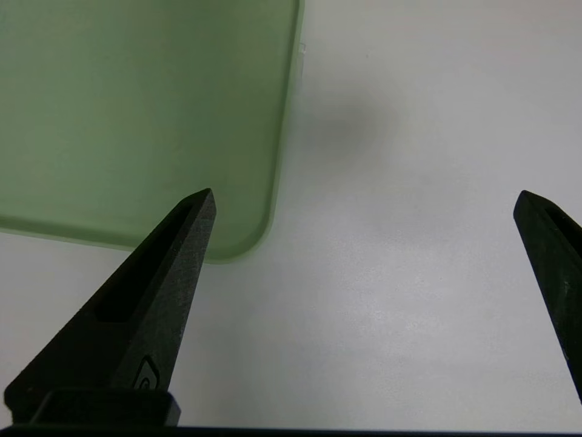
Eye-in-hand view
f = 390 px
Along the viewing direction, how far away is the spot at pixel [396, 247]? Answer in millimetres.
roughly 248 millimetres
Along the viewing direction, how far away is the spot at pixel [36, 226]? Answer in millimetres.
roughly 263 millimetres
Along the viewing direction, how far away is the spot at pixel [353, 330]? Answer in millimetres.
roughly 257 millimetres
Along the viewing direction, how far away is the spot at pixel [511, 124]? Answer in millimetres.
roughly 234 millimetres
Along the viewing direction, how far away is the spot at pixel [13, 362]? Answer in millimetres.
roughly 276 millimetres
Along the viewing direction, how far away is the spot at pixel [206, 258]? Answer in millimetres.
roughly 259 millimetres
